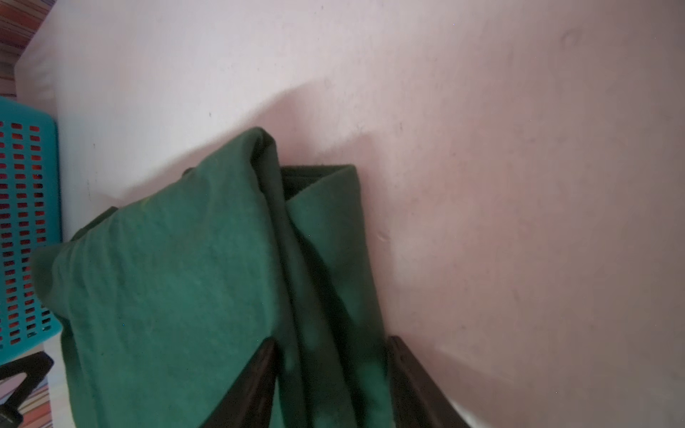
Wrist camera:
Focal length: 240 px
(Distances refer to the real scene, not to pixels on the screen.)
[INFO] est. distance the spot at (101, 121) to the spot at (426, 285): 31.4 cm
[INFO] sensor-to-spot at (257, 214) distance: 8.7 cm
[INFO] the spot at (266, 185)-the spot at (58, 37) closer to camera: the spot at (266, 185)
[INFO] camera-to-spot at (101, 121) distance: 23.2 cm
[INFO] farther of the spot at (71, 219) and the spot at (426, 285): the spot at (71, 219)
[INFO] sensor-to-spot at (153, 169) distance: 18.3 cm
